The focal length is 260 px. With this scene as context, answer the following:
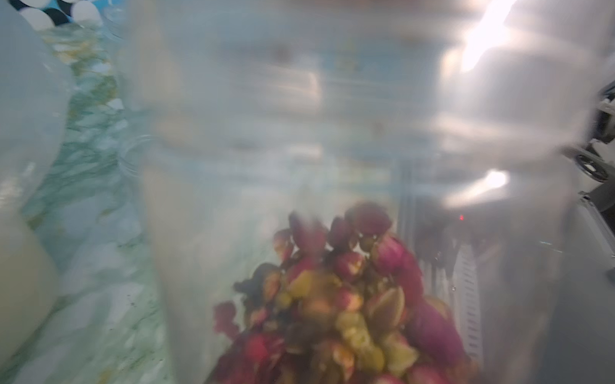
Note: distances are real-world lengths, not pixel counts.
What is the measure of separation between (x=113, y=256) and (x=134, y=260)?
0.065 feet

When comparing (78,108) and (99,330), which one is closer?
(99,330)

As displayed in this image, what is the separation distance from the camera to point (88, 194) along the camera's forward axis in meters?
0.341

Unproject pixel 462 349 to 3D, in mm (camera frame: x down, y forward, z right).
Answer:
(81, 131, 85)

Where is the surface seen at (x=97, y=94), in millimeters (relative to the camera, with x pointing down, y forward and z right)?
(-144, 449, -325)

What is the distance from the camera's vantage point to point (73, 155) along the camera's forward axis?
36.9cm

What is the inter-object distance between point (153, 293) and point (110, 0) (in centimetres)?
64.4

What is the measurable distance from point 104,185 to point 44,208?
2.12 inches

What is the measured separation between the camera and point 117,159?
14.98 inches

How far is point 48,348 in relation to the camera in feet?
0.816

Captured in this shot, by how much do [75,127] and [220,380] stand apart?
459 mm

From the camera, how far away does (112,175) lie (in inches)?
14.38

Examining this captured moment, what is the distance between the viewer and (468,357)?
0.121 m

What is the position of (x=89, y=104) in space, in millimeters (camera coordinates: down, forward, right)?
(-123, 431, -322)

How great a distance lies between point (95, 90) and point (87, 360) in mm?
380

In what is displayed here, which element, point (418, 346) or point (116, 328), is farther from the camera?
point (116, 328)

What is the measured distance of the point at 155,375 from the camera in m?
0.250

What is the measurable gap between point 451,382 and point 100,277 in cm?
33.4

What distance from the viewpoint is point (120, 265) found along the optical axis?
0.984ft

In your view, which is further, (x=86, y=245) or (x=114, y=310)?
(x=86, y=245)

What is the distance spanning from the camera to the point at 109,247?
30.9 centimetres

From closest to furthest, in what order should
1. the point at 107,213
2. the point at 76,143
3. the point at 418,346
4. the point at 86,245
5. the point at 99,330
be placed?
the point at 418,346, the point at 99,330, the point at 86,245, the point at 107,213, the point at 76,143

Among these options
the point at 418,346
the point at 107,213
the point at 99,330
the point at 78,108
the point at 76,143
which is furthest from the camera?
the point at 78,108
